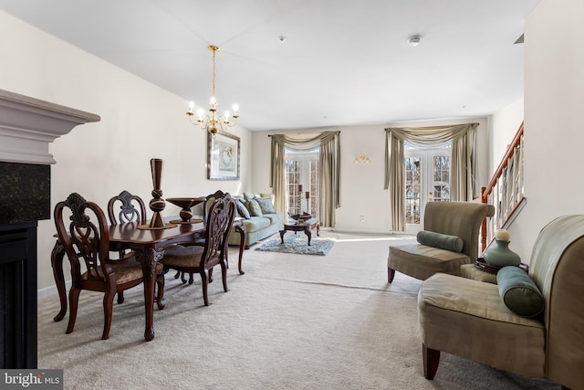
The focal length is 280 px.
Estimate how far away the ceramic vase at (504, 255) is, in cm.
197.9
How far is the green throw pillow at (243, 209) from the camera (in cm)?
512.9
